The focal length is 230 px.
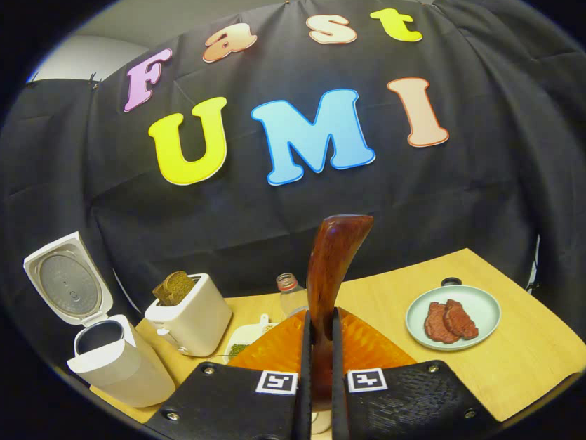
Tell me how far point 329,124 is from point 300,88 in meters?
0.183

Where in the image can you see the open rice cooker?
(107, 358)

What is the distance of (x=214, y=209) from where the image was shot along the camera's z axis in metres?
0.740

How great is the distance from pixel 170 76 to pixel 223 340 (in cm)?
107.3

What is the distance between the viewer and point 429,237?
67.2cm

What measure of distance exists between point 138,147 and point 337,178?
792 millimetres

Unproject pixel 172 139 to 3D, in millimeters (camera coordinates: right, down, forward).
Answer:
(-452, -327, 696)

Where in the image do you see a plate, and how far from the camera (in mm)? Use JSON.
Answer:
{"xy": [483, 313], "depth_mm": 285}

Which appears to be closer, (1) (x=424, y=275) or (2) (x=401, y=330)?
(2) (x=401, y=330)

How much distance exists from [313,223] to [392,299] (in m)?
0.359

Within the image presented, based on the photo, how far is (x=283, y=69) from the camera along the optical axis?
0.620 metres

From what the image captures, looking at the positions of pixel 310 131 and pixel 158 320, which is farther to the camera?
pixel 310 131

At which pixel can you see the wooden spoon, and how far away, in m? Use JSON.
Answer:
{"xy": [328, 288], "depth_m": 0.110}

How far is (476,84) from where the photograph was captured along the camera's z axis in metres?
0.495

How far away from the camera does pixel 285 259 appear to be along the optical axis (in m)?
0.752

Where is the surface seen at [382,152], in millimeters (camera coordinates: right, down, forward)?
(277, -244, 643)

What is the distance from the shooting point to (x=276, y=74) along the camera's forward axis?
24.64 inches

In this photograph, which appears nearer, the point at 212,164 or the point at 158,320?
the point at 158,320

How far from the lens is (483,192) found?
595 millimetres

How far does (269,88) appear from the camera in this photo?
2.100ft

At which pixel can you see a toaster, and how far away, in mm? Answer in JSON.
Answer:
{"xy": [188, 320], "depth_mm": 423}
